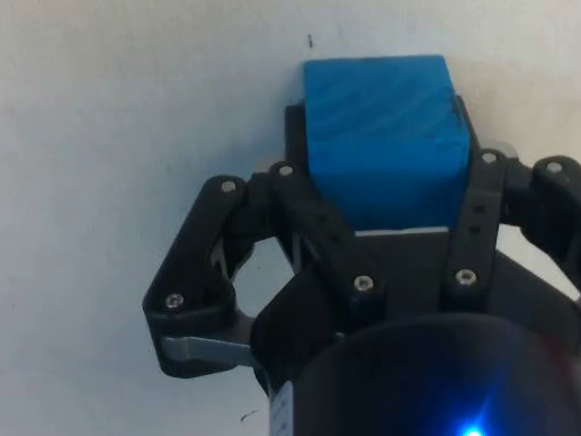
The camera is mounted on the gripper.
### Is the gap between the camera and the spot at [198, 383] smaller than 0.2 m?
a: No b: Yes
a: No

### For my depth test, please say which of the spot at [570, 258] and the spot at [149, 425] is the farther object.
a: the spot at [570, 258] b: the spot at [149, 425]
b: the spot at [149, 425]

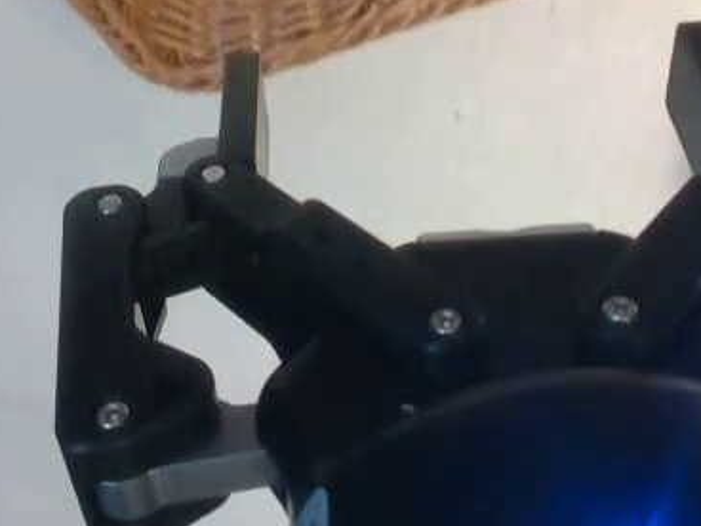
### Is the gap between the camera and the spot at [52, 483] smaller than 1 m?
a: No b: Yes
b: Yes

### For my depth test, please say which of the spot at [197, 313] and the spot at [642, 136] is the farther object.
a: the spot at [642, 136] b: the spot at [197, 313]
b: the spot at [197, 313]

